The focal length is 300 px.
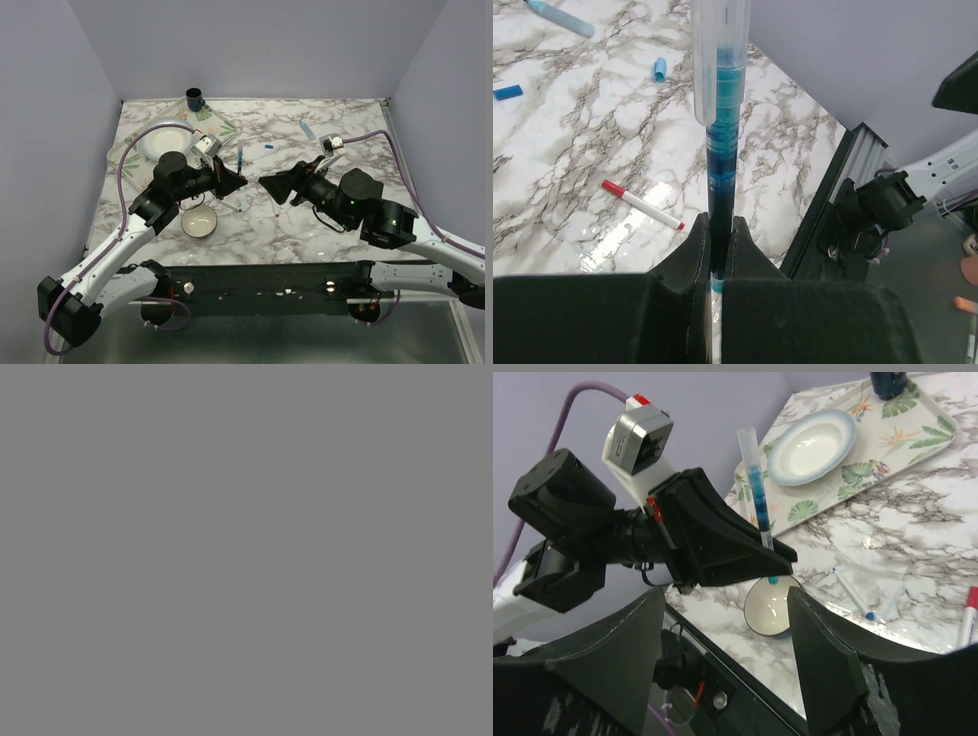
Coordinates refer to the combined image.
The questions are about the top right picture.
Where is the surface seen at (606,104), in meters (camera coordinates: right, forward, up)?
(-0.202, 0.455, 0.125)

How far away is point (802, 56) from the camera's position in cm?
72.4

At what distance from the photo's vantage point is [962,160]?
1.405ft

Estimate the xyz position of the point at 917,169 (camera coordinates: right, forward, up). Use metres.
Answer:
(0.274, 0.448, 0.025)

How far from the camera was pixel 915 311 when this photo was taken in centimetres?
56.1

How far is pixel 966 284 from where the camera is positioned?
0.670 meters

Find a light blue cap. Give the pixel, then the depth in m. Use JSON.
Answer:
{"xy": [659, 69], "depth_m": 0.510}

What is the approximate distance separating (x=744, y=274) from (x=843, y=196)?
56.8 cm

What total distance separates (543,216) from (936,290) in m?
0.721

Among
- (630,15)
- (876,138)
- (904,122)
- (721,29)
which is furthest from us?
(876,138)

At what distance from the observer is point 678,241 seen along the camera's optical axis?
41.1 cm

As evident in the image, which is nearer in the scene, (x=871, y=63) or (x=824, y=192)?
(x=824, y=192)

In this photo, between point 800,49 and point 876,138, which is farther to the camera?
point 876,138

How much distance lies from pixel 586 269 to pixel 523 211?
98 mm

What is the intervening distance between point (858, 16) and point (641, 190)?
569 mm

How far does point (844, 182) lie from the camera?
636mm

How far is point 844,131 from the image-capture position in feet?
2.374

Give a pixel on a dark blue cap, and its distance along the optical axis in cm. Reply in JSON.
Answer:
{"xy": [508, 93], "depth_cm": 38.8}

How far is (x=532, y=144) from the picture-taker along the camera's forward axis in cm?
38.0
